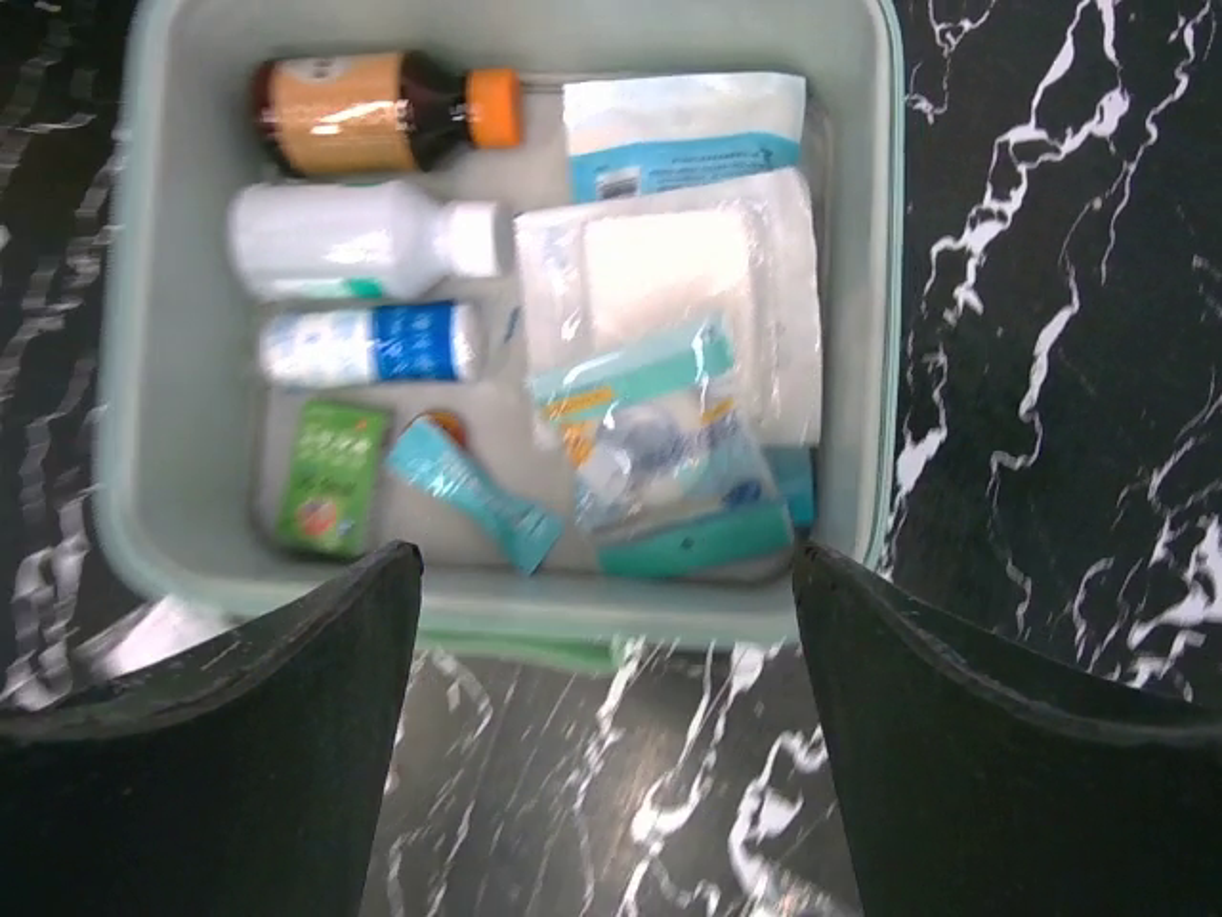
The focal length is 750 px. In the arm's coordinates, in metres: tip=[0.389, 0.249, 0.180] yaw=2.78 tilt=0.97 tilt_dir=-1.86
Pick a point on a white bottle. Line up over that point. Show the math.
White bottle: at (302, 239)
Spot straight below the gripper: (657, 551)
Offset right in the picture ≈ -0.129 m
Offset up in the picture ≈ 0.118 m
Picture right, in the arm's axes = (cos(yaw), sin(yaw)) = (cos(2.78), sin(2.78)) = (-0.935, 0.354)
Picture up, in the arm's axes = (-sin(yaw), cos(yaw)) = (-0.354, -0.935)
Move = offset right × picture right + offset up × picture up = -0.129 × (-0.935, 0.354) + 0.118 × (-0.354, -0.935) = (0.079, -0.156) m
New position = tip + move = (0.389, 0.249) + (0.079, -0.156) = (0.468, 0.093) m
Length of the move = √(0.079² + (-0.156)²) = 0.175 m
Already lined up (within 0.02 m)? 0.175 ≥ 0.02, so no
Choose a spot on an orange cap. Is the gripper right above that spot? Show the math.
Orange cap: at (493, 90)
Spot straight below the gripper: (657, 551)
Offset right in the picture ≈ -0.057 m
Offset up in the picture ≈ 0.173 m
Picture right, in the arm's axes = (cos(yaw), sin(yaw)) = (cos(2.78), sin(2.78)) = (-0.935, 0.354)
Picture up, in the arm's axes = (-sin(yaw), cos(yaw)) = (-0.354, -0.935)
Move = offset right × picture right + offset up × picture up = -0.057 × (-0.935, 0.354) + 0.173 × (-0.354, -0.935) = (-0.008, -0.182) m
New position = tip + move = (0.389, 0.249) + (-0.008, -0.182) = (0.381, 0.067) m
Length of the move = √((-0.008)² + (-0.182)²) = 0.182 m
Lined up (within 0.02 m)? 0.182 ≥ 0.02, so no
